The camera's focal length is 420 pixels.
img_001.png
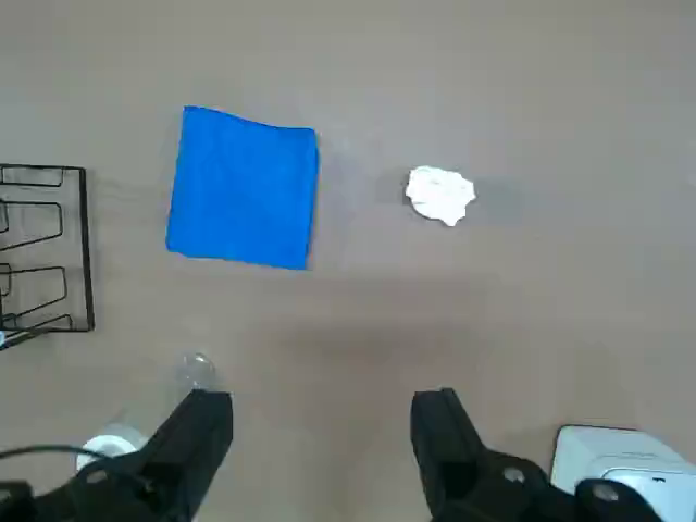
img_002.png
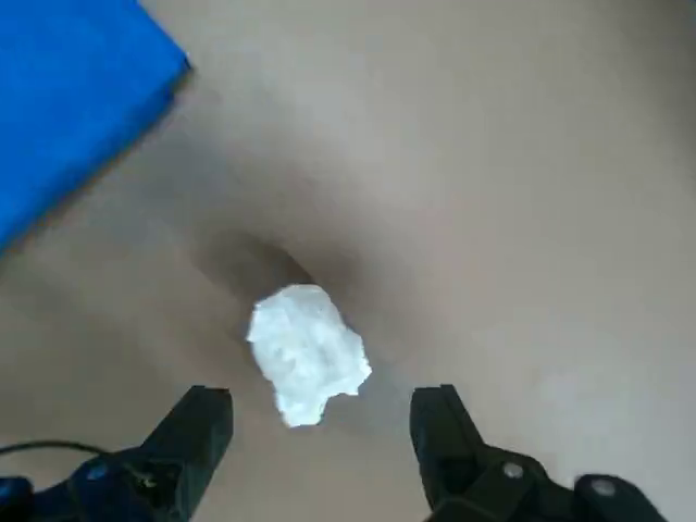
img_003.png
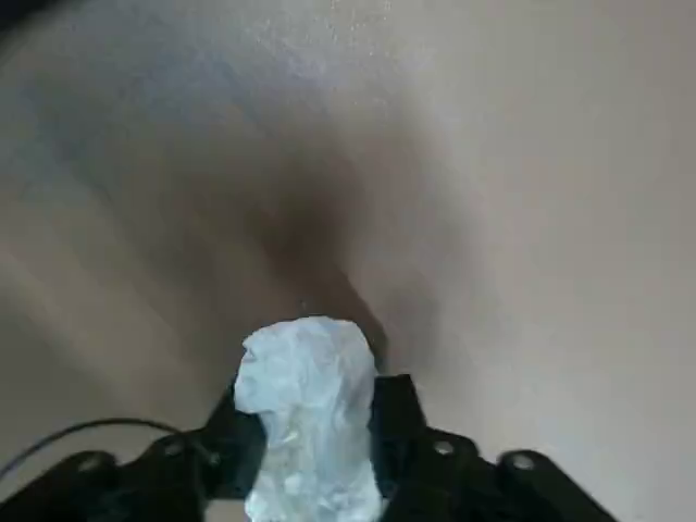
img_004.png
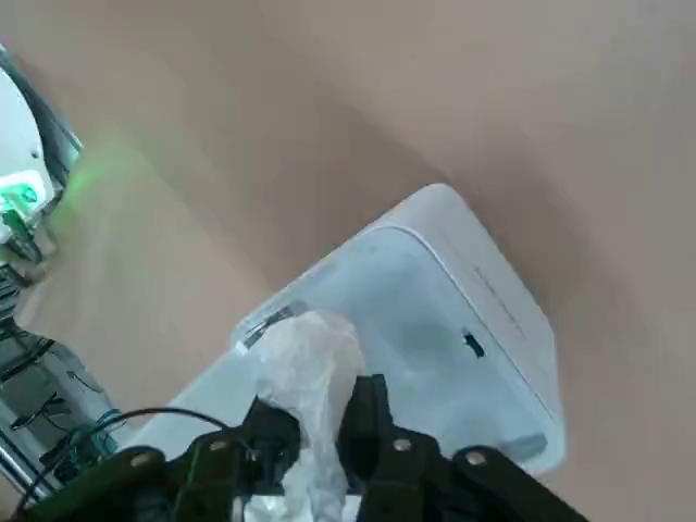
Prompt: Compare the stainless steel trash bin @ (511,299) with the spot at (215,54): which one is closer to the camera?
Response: The nearer one is the stainless steel trash bin @ (511,299).

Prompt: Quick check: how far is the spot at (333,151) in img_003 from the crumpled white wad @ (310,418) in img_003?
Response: Looks like 0.084 m.

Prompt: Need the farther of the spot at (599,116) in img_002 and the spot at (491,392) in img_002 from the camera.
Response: The farther one is the spot at (491,392) in img_002.

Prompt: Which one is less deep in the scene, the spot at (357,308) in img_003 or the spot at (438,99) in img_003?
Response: I'd say the spot at (438,99) in img_003.

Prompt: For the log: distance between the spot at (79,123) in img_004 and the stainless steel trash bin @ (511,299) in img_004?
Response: About 0.415 m.

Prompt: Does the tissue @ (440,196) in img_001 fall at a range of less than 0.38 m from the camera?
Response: Nope.

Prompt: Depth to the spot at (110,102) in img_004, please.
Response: The spot at (110,102) in img_004 sits about 0.373 m away.

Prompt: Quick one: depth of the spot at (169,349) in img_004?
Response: It's 0.484 m away.

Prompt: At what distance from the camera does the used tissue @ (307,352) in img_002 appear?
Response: The used tissue @ (307,352) in img_002 sits about 0.260 m away.

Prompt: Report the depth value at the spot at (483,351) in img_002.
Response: Estimated at 0.306 m.

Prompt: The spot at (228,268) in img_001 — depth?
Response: Looks like 0.580 m.

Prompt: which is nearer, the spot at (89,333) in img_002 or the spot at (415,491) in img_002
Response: That's the spot at (89,333) in img_002.

